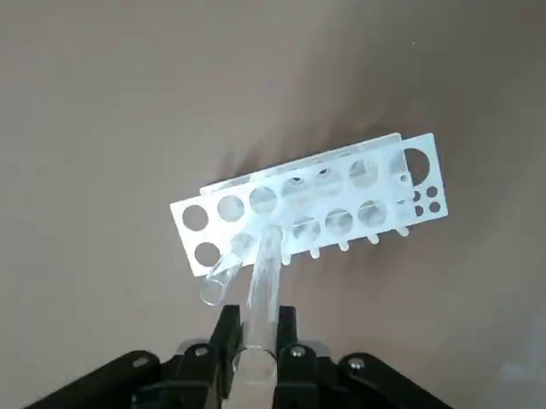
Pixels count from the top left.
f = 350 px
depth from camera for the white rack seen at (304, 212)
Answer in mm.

roughly 287 millimeters

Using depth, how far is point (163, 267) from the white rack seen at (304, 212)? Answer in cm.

roughly 21.1 centimeters

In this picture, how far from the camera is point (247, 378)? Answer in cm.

roughly 12.3 centimeters

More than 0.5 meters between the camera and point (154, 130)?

no

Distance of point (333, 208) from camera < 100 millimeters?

no

